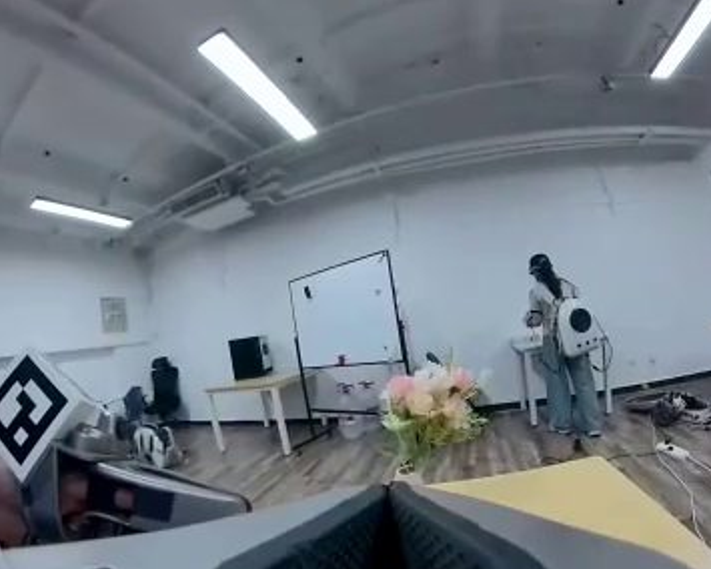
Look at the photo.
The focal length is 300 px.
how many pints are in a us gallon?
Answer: 8 pints
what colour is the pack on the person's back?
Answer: white with a black circle
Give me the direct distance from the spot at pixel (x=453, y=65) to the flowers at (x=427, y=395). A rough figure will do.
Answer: 11 feet
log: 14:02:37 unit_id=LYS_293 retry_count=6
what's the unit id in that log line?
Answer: LYS_293
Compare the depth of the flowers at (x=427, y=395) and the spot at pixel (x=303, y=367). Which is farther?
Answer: the spot at pixel (x=303, y=367)
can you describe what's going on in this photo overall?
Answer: it's a plain white-walled room with a wood-look floor, where someone wearing a large backpack-like device stands at a small table facing away. there's a whiteboard on a black frame, another table with a black box on it, and a bouquet of flowers closer to the camera. dark gripper parts show along the bottom edge.
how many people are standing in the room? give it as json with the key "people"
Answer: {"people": 1}
